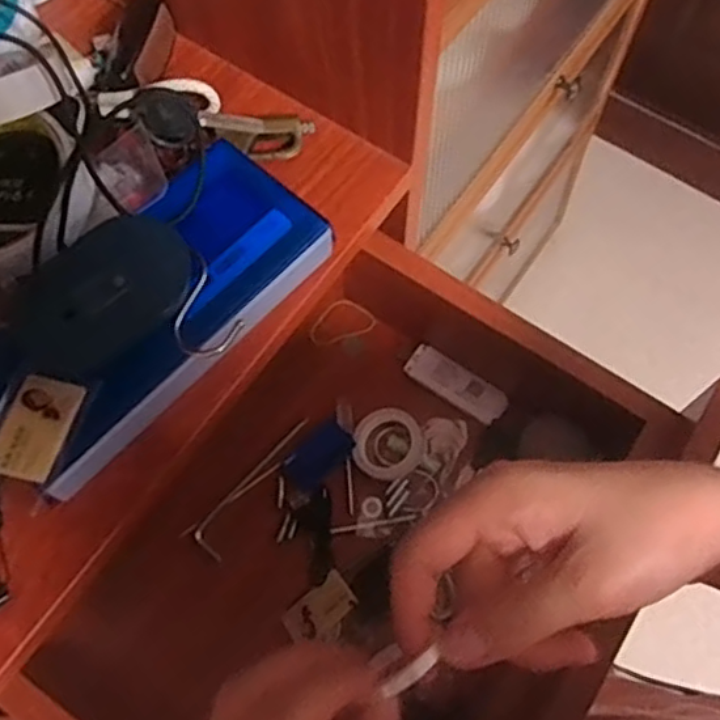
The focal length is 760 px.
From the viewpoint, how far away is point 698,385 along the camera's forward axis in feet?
5.13

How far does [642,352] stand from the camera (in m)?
1.52

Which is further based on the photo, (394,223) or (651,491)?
(394,223)

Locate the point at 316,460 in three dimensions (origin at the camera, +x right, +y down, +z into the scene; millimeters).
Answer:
(-31, 72, 554)

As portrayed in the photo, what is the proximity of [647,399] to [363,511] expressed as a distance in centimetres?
20.7

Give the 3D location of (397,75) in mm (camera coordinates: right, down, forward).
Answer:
(20, -151, 403)

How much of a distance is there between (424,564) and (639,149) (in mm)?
1894

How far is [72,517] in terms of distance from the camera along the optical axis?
0.38 m

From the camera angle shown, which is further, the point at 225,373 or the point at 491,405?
the point at 491,405

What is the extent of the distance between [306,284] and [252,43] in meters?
0.16

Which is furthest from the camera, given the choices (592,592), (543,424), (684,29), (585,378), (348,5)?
(684,29)

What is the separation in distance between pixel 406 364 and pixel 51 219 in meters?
0.28

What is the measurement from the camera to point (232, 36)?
0.48 metres

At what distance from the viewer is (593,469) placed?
0.27 metres

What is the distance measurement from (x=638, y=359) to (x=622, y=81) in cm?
74.2

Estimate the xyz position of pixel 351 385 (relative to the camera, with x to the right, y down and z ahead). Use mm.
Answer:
(-5, 19, 584)

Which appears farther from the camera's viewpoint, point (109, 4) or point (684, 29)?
point (684, 29)

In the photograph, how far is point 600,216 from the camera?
1565 mm

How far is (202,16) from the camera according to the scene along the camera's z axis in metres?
0.48

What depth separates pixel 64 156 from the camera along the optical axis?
0.40m

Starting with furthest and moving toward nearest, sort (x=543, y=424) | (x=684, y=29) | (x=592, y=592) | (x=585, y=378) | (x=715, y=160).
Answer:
(x=715, y=160) > (x=684, y=29) > (x=543, y=424) > (x=585, y=378) > (x=592, y=592)

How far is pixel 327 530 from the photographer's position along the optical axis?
53.5 centimetres

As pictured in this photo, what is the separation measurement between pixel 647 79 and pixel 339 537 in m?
1.65
